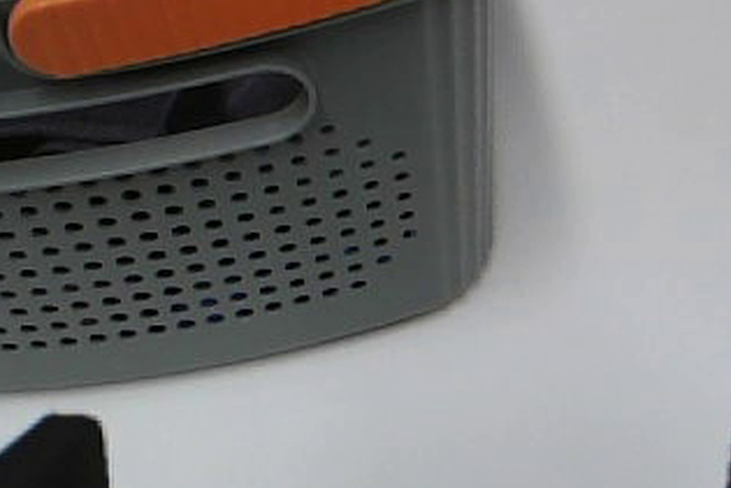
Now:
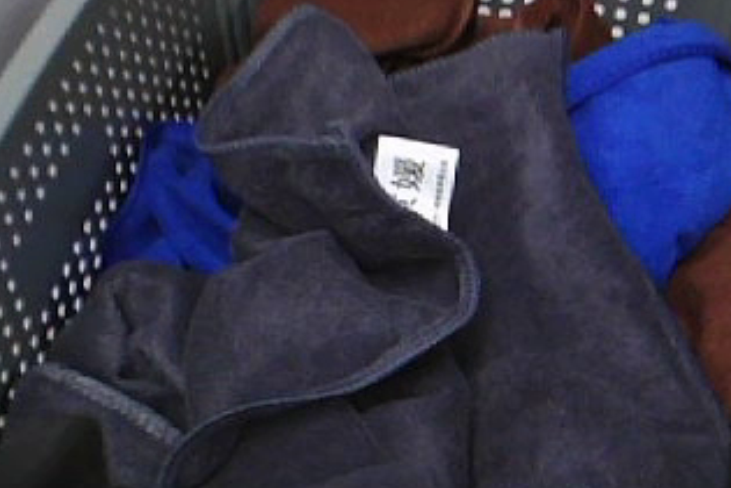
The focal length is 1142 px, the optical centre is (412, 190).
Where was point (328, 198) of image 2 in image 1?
out of view
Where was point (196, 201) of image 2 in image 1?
out of view
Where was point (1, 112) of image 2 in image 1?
out of view
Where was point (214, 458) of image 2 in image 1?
hidden
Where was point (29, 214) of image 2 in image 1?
out of view
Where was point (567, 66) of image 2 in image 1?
out of view
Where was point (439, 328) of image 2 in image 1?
out of view
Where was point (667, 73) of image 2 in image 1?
out of view
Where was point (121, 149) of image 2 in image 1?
out of view
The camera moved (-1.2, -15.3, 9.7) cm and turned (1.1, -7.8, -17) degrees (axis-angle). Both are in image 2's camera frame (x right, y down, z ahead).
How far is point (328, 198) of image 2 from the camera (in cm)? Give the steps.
Match in image 1: out of view, so can't triangulate
Depth: about 34.8 cm
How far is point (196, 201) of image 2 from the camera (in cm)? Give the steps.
Match in image 1: out of view, so can't triangulate
Depth: about 42.0 cm
